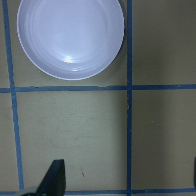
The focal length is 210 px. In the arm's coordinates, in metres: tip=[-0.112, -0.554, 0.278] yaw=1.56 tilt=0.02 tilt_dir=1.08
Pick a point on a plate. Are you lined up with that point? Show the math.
Plate: pixel (70, 27)
Going straight down, the gripper lands at: (116, 98)
Gap right in the image ≈ -0.089 m
Gap up in the image ≈ 0.145 m
Image right, in the arm's axes = (cos(yaw), sin(yaw)) = (cos(1.56), sin(1.56)) = (0.011, 1.000)
Image up, in the arm's axes = (-sin(yaw), cos(yaw)) = (-1.000, 0.011)
Move = gap right × image right + gap up × image up = -0.089 × (0.011, 1.000) + 0.145 × (-1.000, 0.011) = (-0.146, -0.087) m
Target = tip + move = (-0.112, -0.554) + (-0.146, -0.087) = (-0.258, -0.641) m
Length of the move = √((-0.146)² + (-0.087)²) = 0.170 m
Lined up (within 0.02 m)? 0.170 ≥ 0.02, so no
